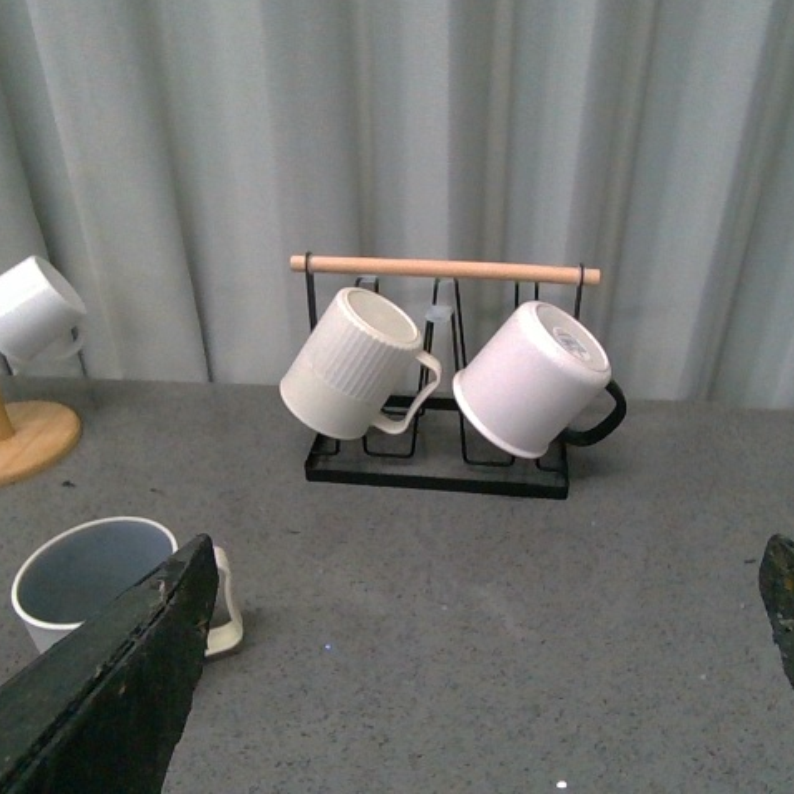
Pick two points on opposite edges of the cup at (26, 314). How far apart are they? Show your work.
Actual size ~ 7.9 cm
Opposite edges: (3, 274), (53, 358)
Size in pixels = sqrt((53 - 3)**2 + (358 - 274)**2) = 98 px
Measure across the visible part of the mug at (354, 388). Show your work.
Actual size ~ 11.7 cm
Opposite edges: (324, 434), (405, 313)
Size in pixels = sqrt((405 - 324)**2 + (434 - 313)**2) = 146 px
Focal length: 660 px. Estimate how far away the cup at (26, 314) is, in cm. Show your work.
Depth = focal length * actual size / size in pixels = 660 * 7.9 / 98 = 53.2 cm
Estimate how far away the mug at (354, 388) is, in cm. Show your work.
Depth = focal length * actual size / size in pixels = 660 * 11.7 / 146 = 52.9 cm
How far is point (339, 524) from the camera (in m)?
0.53
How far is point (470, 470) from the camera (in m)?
0.58
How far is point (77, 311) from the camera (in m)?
0.56
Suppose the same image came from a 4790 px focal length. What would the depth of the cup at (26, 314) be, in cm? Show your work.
Depth = focal length * actual size / size in pixels = 4790 * 7.9 / 98 = 386.1 cm
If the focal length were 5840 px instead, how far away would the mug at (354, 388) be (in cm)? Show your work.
Depth = focal length * actual size / size in pixels = 5840 * 11.7 / 146 = 468.0 cm
